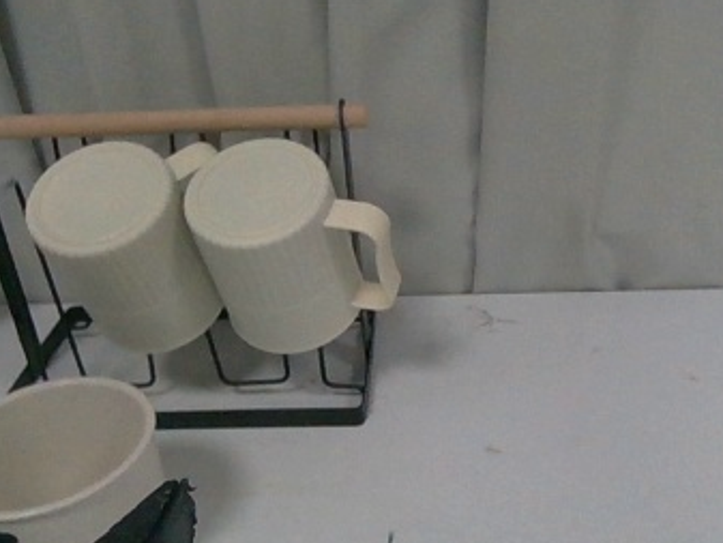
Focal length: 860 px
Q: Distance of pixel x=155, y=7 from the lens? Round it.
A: Somewhere near 20 inches.
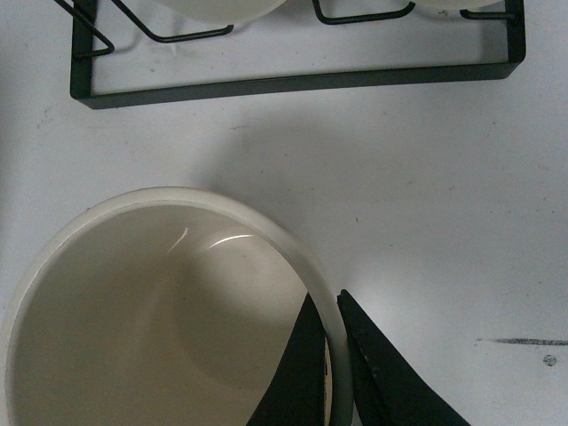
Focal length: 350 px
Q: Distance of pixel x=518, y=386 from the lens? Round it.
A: Somewhere near 6 inches.
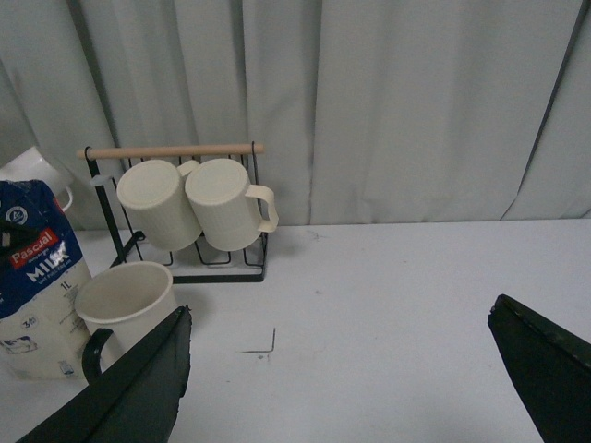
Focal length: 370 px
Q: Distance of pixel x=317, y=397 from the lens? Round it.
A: Somewhere near 14 inches.
